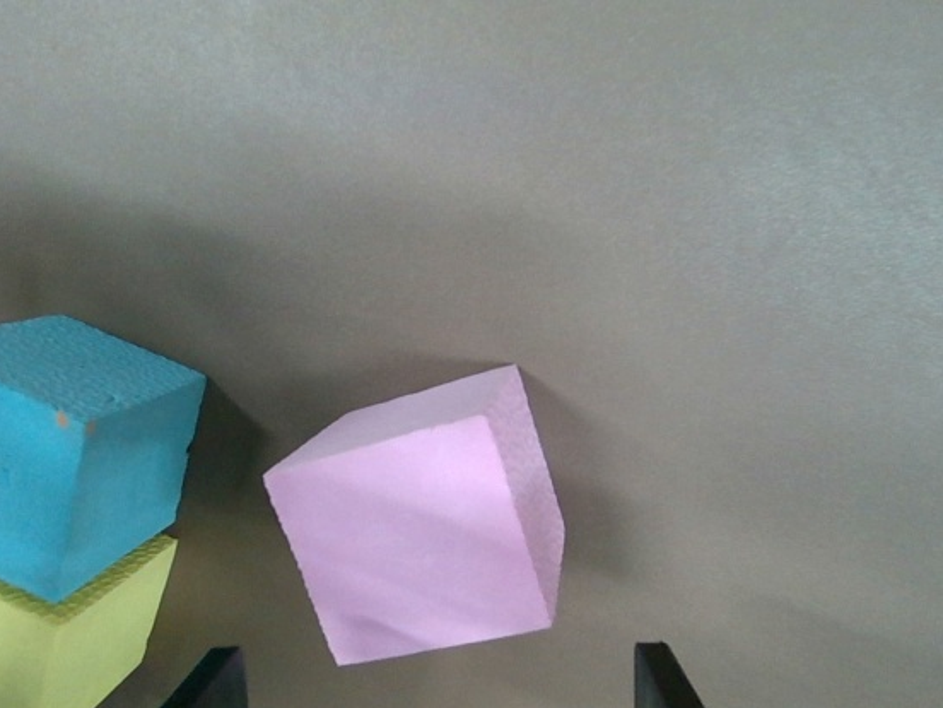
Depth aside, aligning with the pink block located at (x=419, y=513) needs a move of 1 cm left and 4 cm up.
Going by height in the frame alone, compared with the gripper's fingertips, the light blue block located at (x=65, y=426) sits higher.
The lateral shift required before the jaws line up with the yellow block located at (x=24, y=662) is 13 cm left.
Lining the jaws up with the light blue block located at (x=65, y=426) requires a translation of 10 cm left and 5 cm up.
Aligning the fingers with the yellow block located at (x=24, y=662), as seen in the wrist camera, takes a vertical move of 2 cm down.
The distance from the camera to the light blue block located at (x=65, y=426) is 17 cm.
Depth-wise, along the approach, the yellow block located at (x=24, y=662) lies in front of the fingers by 3 cm.
